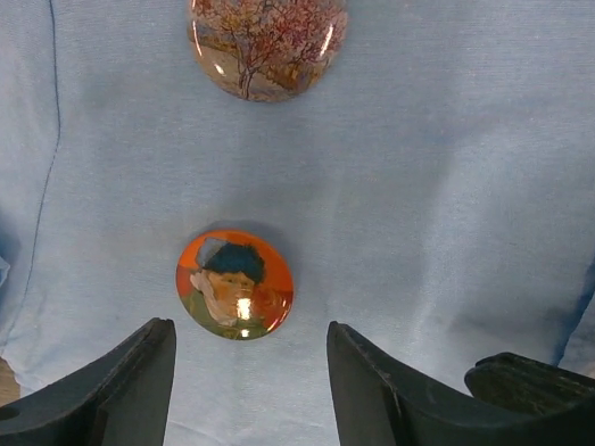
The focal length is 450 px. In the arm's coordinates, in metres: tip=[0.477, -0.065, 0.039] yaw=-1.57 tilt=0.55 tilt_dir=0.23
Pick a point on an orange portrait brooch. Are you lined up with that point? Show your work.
Orange portrait brooch: pixel (234, 286)
Spot straight below the gripper: (255, 314)
Gap right in the picture ≈ -0.007 m
Gap up in the picture ≈ 0.010 m
Picture right, in the arm's axes = (cos(yaw), sin(yaw)) = (cos(-1.57), sin(-1.57)) = (0.001, -1.000)
Picture up, in the arm's axes = (-sin(yaw), cos(yaw)) = (1.000, 0.001)
Move = gap right × picture right + gap up × picture up = -0.007 × (0.001, -1.000) + 0.010 × (1.000, 0.001) = (0.010, 0.007) m
Target = tip + move = (0.477, -0.065) + (0.010, 0.007) = (0.487, -0.058) m
Distance to move = √(0.010² + 0.007²) = 0.012 m
Lined up (within 0.02 m)? 0.012 < 0.02, so yes
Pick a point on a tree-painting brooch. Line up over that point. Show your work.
Tree-painting brooch: pixel (265, 47)
Spot straight below the gripper: (255, 314)
Gap right in the picture ≈ 0.004 m
Gap up in the picture ≈ 0.086 m
Picture right, in the arm's axes = (cos(yaw), sin(yaw)) = (cos(-1.57), sin(-1.57)) = (0.001, -1.000)
Picture up, in the arm's axes = (-sin(yaw), cos(yaw)) = (1.000, 0.001)
Move = gap right × picture right + gap up × picture up = 0.004 × (0.001, -1.000) + 0.086 × (1.000, 0.001) = (0.086, -0.004) m
Target = tip + move = (0.477, -0.065) + (0.086, -0.004) = (0.563, -0.069) m
Distance to move = √(0.086² + (-0.004)²) = 0.086 m
Lined up before moving (within 0.02 m)? 0.086 ≥ 0.02, so no
